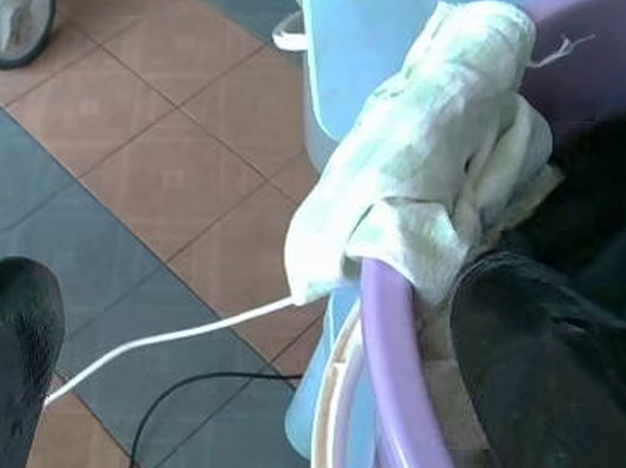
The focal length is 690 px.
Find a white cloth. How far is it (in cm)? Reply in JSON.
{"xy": [445, 151], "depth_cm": 24.1}
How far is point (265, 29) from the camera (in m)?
1.114
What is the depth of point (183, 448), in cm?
81.8
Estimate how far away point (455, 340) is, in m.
0.103
